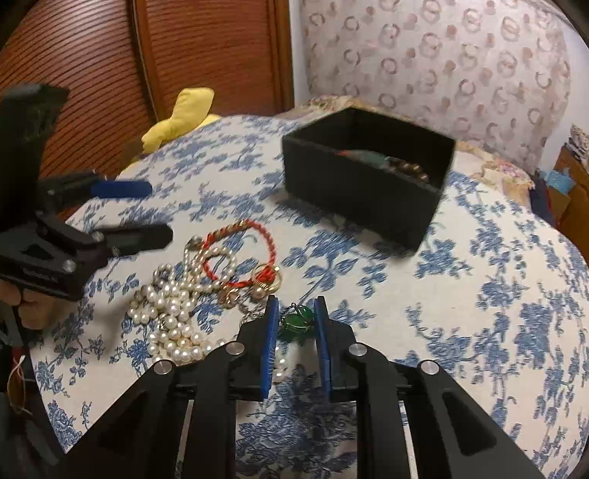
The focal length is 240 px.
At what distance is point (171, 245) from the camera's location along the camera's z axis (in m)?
0.180

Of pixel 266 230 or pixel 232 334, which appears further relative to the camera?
pixel 266 230

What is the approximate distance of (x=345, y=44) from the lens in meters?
1.438

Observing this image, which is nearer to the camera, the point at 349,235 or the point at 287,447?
the point at 287,447

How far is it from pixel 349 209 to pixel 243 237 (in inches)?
3.35

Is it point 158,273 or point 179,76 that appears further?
point 179,76

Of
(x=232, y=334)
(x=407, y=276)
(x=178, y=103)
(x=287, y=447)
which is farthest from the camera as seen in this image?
(x=178, y=103)

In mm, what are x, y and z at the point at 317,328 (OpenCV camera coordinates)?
(10, 38, 95)

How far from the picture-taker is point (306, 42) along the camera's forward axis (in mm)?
1574

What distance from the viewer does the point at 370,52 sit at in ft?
4.549

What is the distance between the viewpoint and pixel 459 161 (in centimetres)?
81.5

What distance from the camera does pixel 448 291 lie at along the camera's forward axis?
13.7cm

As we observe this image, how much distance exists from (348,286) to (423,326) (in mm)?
56

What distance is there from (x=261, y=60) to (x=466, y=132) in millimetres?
1593

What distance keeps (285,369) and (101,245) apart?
0.119m

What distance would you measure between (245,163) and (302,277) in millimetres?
169

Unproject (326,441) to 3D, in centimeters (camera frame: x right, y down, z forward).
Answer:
(1.6, 9.9, 8.4)

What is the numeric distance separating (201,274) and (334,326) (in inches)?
4.15

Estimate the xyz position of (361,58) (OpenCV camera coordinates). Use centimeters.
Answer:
(54.6, -149.2, 146.0)

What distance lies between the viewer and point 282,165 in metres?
0.254

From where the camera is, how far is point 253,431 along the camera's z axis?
8.9 cm

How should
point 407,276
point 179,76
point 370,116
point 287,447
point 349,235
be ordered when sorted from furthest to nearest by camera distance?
point 179,76 → point 370,116 → point 349,235 → point 407,276 → point 287,447

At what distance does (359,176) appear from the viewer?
15.2 centimetres
